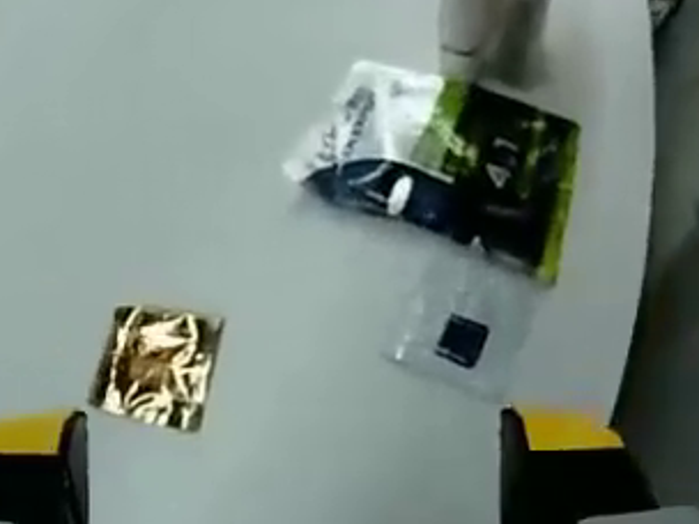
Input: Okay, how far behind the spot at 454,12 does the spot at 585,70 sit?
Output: Approx. 2.2 inches.
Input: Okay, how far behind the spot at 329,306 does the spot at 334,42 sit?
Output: Approx. 3.2 inches.
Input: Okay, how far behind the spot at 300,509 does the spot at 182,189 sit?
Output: Approx. 3.0 inches.
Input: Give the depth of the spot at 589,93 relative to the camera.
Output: Approx. 11.5 inches.
